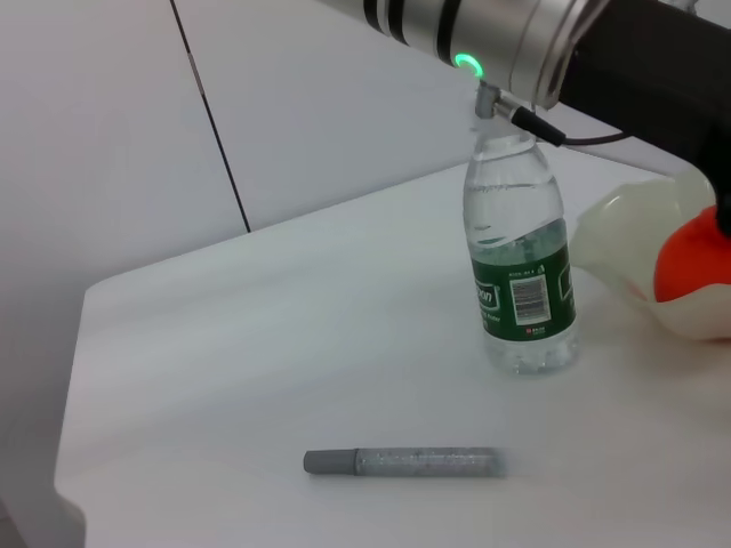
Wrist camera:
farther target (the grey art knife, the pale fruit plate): The pale fruit plate.
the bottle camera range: 40.7 cm.
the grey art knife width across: 1.5 cm.
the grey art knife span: 11.4 cm.
